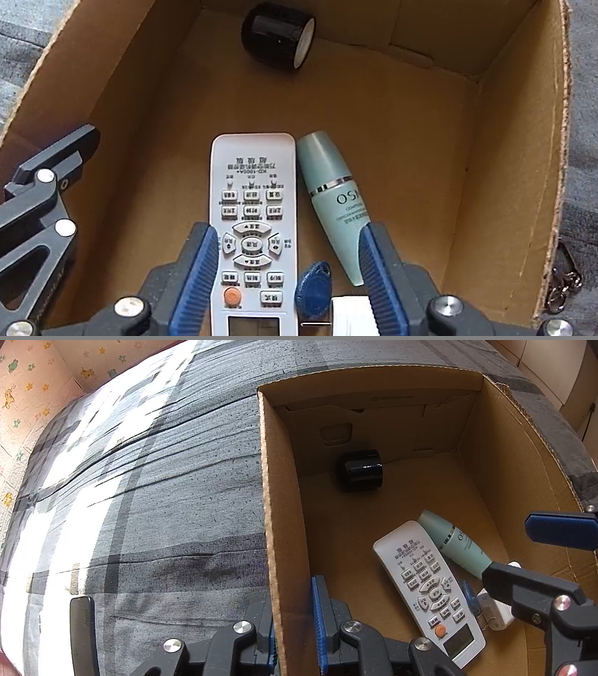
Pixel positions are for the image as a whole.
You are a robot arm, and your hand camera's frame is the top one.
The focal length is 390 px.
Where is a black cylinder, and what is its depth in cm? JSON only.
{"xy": [276, 35], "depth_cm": 22.9}
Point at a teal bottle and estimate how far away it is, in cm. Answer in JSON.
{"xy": [334, 199], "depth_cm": 20.0}
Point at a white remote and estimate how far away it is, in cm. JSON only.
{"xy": [253, 199], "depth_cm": 20.2}
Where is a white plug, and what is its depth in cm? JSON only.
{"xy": [353, 334], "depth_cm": 17.2}
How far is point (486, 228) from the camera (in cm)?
17.0
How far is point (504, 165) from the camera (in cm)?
17.1
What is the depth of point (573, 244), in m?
0.206
